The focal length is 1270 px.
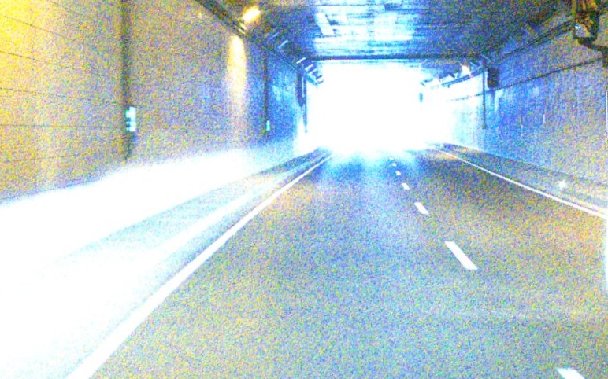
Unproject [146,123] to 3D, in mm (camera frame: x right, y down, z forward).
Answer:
(-2286, -922, 18545)

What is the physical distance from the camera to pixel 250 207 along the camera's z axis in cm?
2404

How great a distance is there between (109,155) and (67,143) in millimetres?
2404

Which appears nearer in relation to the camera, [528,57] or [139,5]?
[139,5]

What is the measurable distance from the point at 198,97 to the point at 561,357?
672 inches

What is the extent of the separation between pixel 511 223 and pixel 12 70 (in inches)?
431

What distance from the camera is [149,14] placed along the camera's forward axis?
1892 centimetres

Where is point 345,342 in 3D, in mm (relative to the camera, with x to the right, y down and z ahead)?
(295, 1029, 9060)

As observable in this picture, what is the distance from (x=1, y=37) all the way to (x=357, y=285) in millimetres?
4031

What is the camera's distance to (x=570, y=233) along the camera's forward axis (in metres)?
18.4

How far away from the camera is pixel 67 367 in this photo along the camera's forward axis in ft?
26.3

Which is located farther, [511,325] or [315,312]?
[315,312]

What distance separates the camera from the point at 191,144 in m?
23.7

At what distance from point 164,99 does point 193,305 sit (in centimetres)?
1007

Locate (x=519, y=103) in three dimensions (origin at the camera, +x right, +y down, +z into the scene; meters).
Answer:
(7.94, -3.03, 46.63)

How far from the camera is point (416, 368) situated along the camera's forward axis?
320 inches

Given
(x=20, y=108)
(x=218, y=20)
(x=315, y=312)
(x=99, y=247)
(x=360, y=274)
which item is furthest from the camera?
(x=218, y=20)

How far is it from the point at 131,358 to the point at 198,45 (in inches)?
673

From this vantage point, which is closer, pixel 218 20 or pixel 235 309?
pixel 235 309

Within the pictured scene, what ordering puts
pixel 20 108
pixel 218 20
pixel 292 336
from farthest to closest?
pixel 218 20, pixel 20 108, pixel 292 336

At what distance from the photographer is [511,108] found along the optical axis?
49.1 metres

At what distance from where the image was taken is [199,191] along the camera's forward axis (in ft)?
81.8

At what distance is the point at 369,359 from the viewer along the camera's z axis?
845cm
